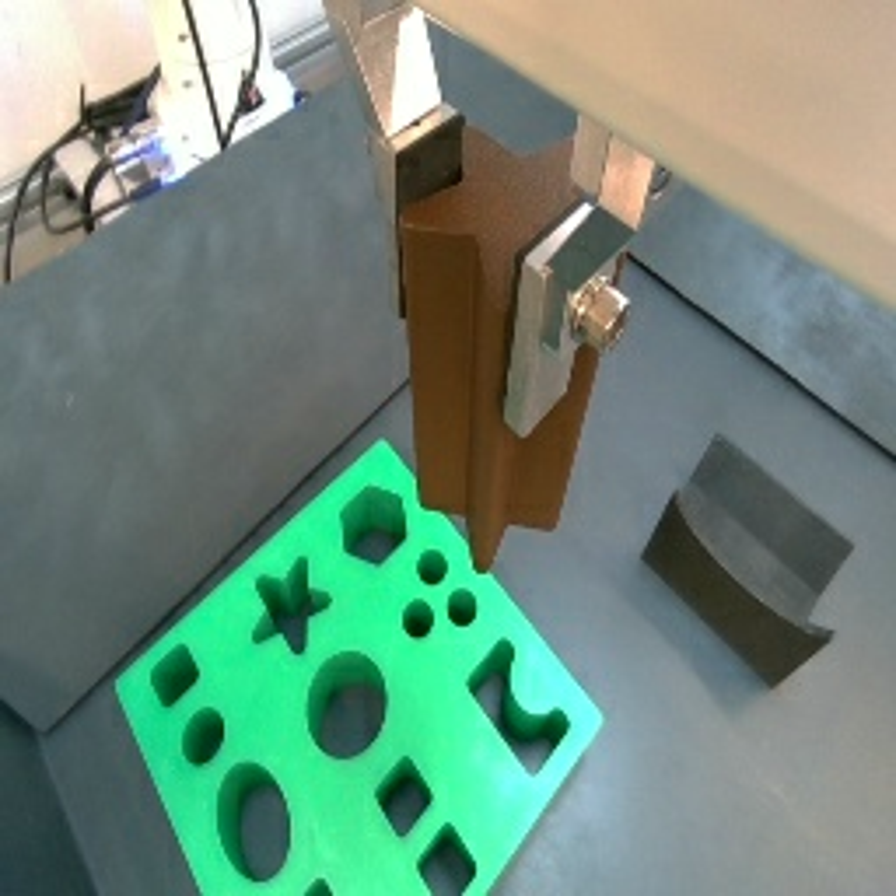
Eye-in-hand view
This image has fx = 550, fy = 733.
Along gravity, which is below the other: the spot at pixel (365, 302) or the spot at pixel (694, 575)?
The one that's lower is the spot at pixel (694, 575).

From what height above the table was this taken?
The camera is 41.0cm above the table.

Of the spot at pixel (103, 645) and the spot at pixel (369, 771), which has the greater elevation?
Of the spot at pixel (103, 645) and the spot at pixel (369, 771), the spot at pixel (369, 771) is higher.

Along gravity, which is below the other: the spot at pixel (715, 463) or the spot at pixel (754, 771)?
Of the spot at pixel (715, 463) and the spot at pixel (754, 771), the spot at pixel (754, 771) is lower.

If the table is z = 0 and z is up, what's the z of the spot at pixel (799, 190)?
The spot at pixel (799, 190) is 37.4cm above the table.

